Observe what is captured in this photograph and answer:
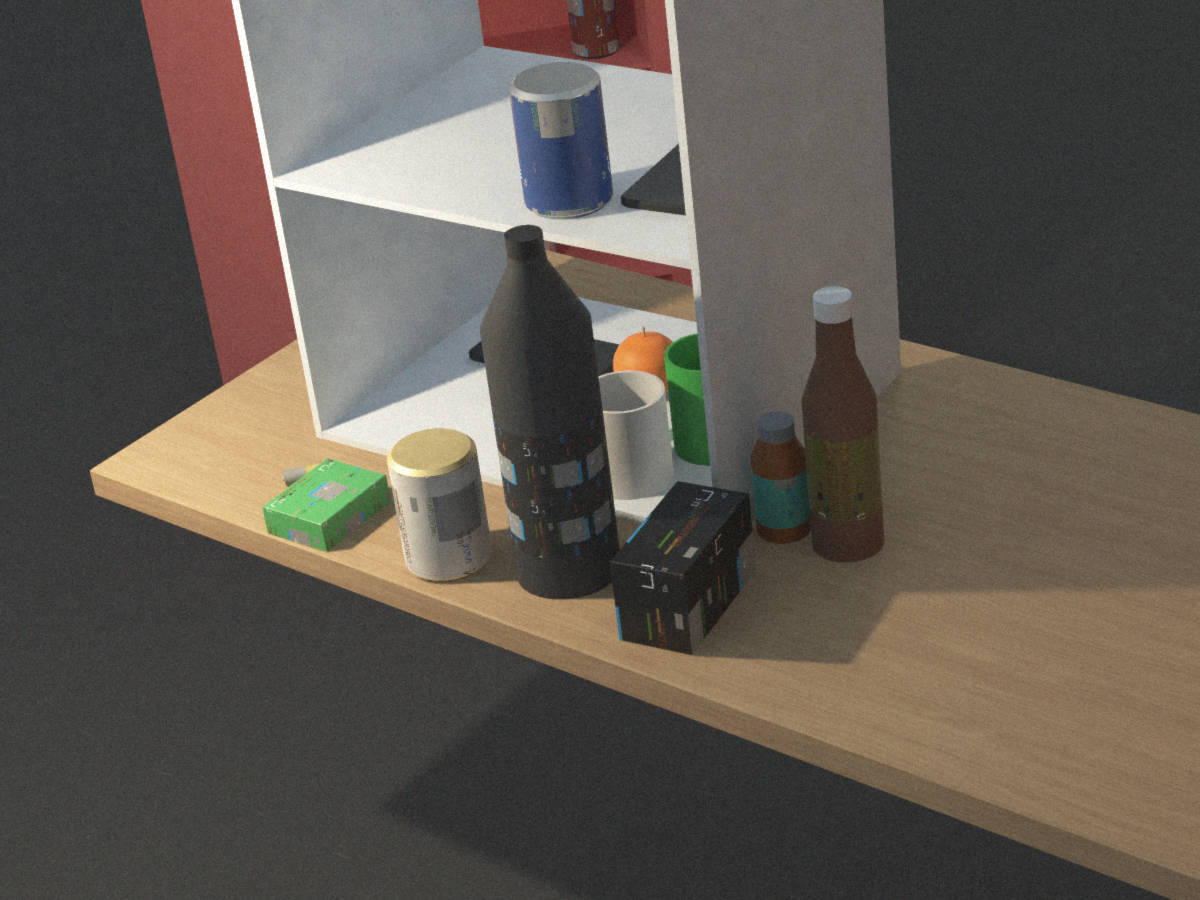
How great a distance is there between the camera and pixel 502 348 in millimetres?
1871

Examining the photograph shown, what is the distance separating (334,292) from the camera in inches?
87.32

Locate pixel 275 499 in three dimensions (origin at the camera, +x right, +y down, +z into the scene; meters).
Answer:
(-0.282, 0.043, 2.110)

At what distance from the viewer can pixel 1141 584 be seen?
6.281 feet

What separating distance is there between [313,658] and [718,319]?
4.028 ft

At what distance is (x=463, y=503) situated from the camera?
6.522ft

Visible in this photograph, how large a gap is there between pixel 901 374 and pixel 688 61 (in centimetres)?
52.3

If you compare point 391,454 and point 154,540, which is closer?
point 391,454

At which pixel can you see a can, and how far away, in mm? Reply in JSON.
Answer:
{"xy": [440, 504], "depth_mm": 1979}

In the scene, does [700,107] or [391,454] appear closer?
[700,107]

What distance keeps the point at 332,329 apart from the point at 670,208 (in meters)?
0.409

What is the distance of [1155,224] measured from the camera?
3778 millimetres

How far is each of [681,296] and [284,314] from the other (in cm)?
99.4

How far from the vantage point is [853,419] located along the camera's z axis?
1916 millimetres

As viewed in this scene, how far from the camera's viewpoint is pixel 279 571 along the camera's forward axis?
3.195m

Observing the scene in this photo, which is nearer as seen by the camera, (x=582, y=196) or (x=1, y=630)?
(x=582, y=196)

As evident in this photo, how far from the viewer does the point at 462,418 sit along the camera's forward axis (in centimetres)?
223.9

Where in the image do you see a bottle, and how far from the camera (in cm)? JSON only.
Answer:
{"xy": [841, 439], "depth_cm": 192.4}

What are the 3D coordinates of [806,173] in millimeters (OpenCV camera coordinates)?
(170, -228, 2005)
